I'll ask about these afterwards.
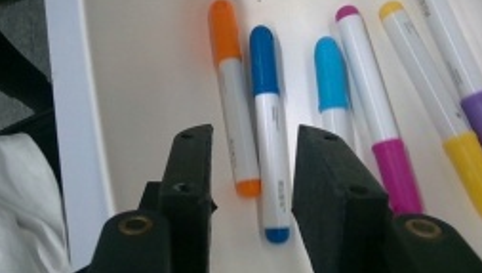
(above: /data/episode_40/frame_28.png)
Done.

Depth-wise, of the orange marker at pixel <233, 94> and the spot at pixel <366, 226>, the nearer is the spot at pixel <366, 226>.
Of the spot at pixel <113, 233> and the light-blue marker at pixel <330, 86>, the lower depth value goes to the spot at pixel <113, 233>.
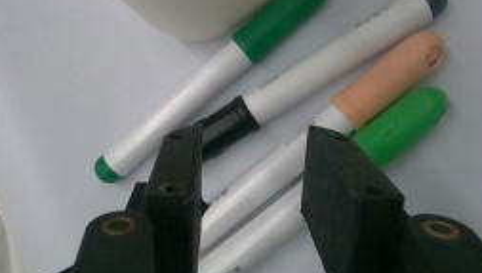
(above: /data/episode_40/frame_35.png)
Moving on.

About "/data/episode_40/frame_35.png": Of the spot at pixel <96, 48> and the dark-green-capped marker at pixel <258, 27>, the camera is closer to the dark-green-capped marker at pixel <258, 27>.
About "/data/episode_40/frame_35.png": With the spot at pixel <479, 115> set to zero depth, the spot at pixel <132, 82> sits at 0.045 metres.
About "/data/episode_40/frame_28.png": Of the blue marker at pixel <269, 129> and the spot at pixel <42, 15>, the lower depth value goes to the blue marker at pixel <269, 129>.
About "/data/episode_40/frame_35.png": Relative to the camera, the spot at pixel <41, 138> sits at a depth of 0.219 metres.
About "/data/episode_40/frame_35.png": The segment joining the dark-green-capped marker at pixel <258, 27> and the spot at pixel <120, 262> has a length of 0.139 metres.
